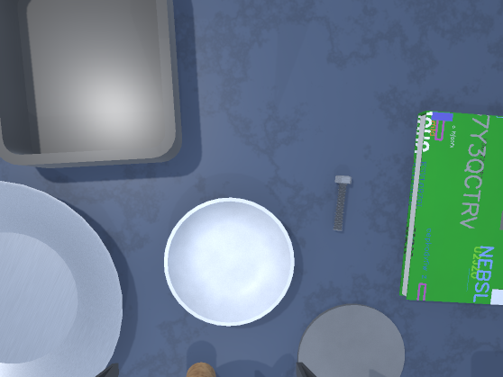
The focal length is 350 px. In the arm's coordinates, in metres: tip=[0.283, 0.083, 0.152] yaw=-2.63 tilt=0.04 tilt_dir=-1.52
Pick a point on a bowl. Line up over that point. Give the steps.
Bowl: pixel (229, 262)
Going straight down, the gripper lands at: (215, 277)
Offset right in the image ≈ 0.012 m
Offset up in the image ≈ 0.013 m
Image right, in the arm's axes = (cos(yaw), sin(yaw)) = (cos(-2.63), sin(-2.63)) = (-0.872, -0.490)
Image up, in the arm's axes = (-sin(yaw), cos(yaw)) = (0.490, -0.872)
Move = offset right × image right + offset up × image up = 0.012 × (-0.872, -0.490) + 0.013 × (0.490, -0.872) = (-0.004, -0.017) m
Goal = tip + move = (0.283, 0.083) + (-0.004, -0.017) = (0.279, 0.066) m
Length of the move = √((-0.004)² + (-0.017)²) = 0.017 m
Lined up before the move (within 0.02 m)? 0.017 < 0.02, so yes
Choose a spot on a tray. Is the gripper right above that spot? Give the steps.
Tray: pixel (81, 81)
Going straight down, the gripper lands at: (215, 277)
Offset right in the image ≈ -0.112 m
Offset up in the image ≈ 0.167 m
Image right, in the arm's axes = (cos(yaw), sin(yaw)) = (cos(-2.63), sin(-2.63)) = (-0.872, -0.490)
Image up, in the arm's axes = (-sin(yaw), cos(yaw)) = (0.490, -0.872)
Move = offset right × image right + offset up × image up = -0.112 × (-0.872, -0.490) + 0.167 × (0.490, -0.872) = (0.179, -0.091) m
Goal = tip + move = (0.283, 0.083) + (0.179, -0.091) = (0.462, -0.008) m
Length of the move = √(0.179² + (-0.091)²) = 0.201 m
Lined up (within 0.02 m)? 0.201 ≥ 0.02, so no
